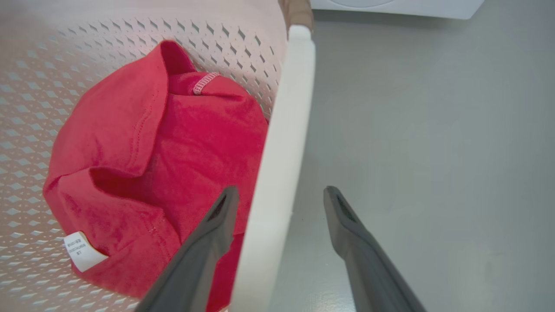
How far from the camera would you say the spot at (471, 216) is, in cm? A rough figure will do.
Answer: about 20 cm
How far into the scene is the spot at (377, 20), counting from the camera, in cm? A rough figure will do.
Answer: about 24 cm
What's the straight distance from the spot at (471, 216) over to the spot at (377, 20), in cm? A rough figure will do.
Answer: about 23 cm
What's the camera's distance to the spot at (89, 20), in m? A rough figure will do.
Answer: about 0.16 m
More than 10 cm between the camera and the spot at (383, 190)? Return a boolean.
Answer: true
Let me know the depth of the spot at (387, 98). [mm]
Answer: about 227 mm
